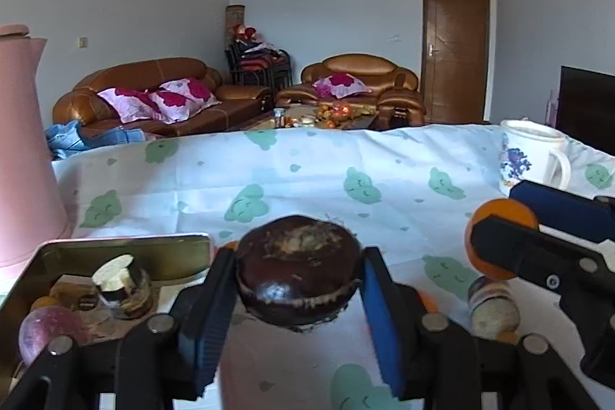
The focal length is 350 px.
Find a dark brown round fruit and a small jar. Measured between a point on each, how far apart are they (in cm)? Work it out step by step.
Dark brown round fruit: at (298, 270), depth: about 9.9 cm
Small jar: at (121, 286), depth: about 20.2 cm
Gap in the image plane: about 12.8 cm
Depth gap = 20.2 - 9.9 = 10.3 cm
Total distance = sqrt(gap in the image plane^2 + depth gap^2) = sqrt(12.8^2 + 10.3^2) = 16.4 cm
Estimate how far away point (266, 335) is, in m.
0.215
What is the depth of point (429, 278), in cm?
26.8
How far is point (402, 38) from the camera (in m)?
4.003
